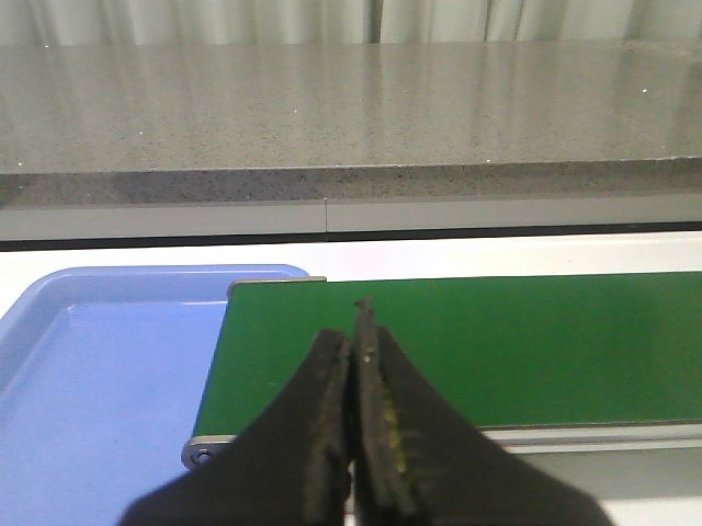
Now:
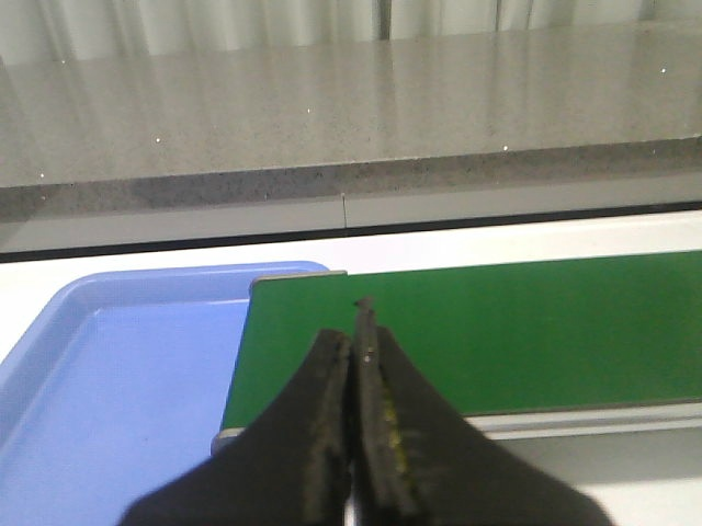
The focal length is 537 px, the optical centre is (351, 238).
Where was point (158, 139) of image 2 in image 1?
[141, 132]
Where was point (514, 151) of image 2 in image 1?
[497, 164]
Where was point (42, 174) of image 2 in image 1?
[20, 163]
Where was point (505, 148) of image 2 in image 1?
[487, 160]
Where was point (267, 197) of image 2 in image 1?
[249, 198]
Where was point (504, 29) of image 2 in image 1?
[492, 39]
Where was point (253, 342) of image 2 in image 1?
[230, 346]
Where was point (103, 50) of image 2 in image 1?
[88, 37]
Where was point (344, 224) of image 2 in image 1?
[326, 228]
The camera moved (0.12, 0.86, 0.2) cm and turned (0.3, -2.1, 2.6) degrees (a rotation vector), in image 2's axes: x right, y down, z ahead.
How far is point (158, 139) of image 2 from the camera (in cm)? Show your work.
Match in image 1: (141, 132)
Lens distortion: small
With the camera's turn undone = (141, 132) rotated by (-0.3, 2.1, -2.6) degrees = (159, 145)
Shift in y = 145 - 139 = 6 px, too small to triangulate
Depth by eye ≈ 67.1 cm
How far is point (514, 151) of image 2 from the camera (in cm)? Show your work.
Match in image 1: (497, 164)
Lens distortion: small
With the camera's turn undone = (497, 164) rotated by (-0.3, 2.1, -2.6) degrees = (515, 159)
Shift in y = 159 - 151 = 8 px, too small to triangulate
Depth by eye ≈ 56.6 cm
